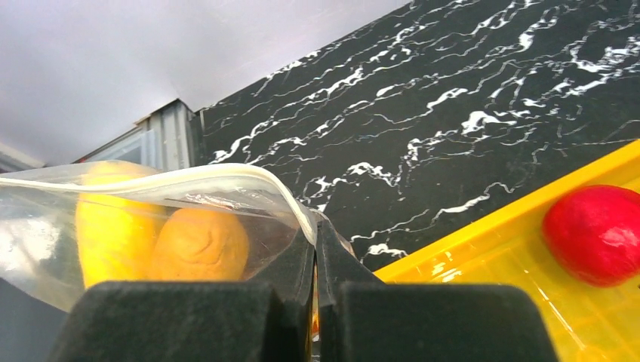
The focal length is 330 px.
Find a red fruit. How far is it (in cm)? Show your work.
Position in the image: (593, 234)
Opposite edges: (591, 185), (591, 283)
Span in the image = 283 - 185 = 98 px
True span ≈ 7.6 cm
Depth = focal length × true span / span in the image = 330 × 7.6 / 98 = 25.6 cm
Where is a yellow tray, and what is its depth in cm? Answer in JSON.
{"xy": [482, 264], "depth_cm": 31.5}
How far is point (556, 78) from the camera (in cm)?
38.1
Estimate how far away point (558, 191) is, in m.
0.266
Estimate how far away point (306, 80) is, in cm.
51.7
